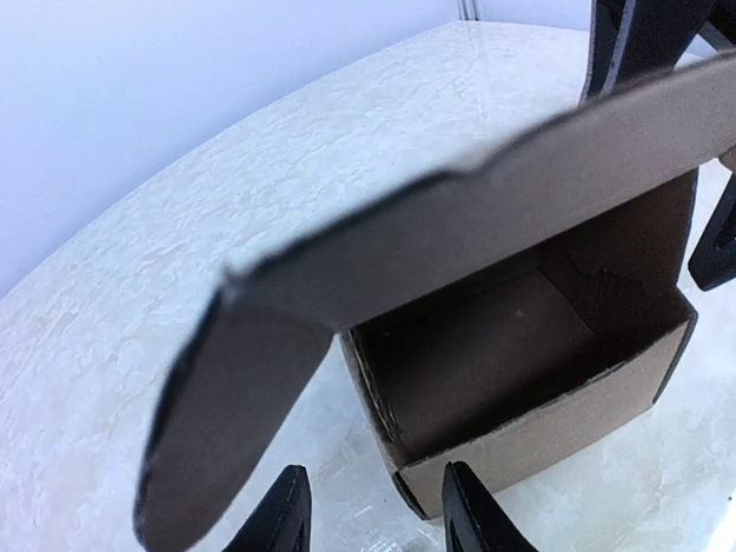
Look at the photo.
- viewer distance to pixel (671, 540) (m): 0.104
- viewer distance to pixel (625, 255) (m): 0.134
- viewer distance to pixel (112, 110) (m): 0.428
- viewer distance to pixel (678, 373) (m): 0.150
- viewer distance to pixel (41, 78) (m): 0.348
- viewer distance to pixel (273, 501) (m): 0.075
